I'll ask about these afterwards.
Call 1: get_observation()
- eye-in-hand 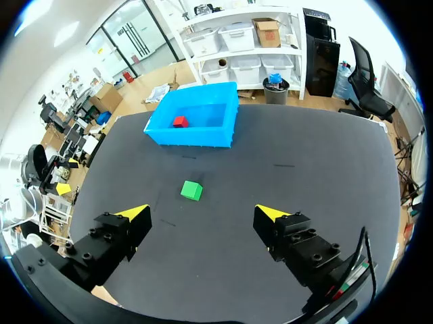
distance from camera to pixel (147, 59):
2840 mm.
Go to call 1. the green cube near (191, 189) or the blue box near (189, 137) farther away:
The blue box.
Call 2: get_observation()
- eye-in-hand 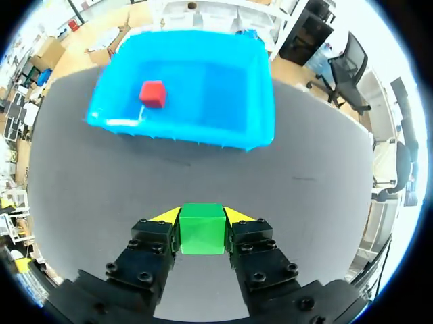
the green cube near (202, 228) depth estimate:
92 mm.
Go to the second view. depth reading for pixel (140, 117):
200 mm.
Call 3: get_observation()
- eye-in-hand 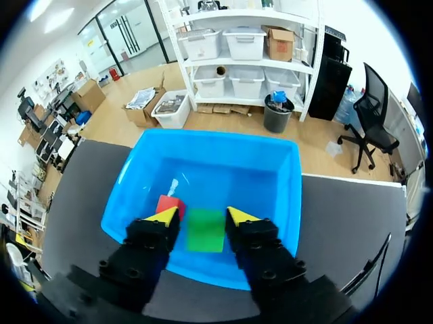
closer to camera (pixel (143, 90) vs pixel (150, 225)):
Pixel (150, 225).
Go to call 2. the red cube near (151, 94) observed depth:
173 mm.
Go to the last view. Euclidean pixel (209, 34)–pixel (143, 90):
1032 mm.
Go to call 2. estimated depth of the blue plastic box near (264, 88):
142 mm.
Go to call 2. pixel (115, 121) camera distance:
127 mm.
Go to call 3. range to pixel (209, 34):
724 mm.
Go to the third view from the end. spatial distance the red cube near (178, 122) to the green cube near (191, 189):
197 mm.
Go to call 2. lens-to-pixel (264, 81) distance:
141 mm.
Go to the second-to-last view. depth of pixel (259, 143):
134 mm.
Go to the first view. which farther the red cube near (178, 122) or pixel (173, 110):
Pixel (173, 110).
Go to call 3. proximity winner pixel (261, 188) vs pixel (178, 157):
Pixel (261, 188).
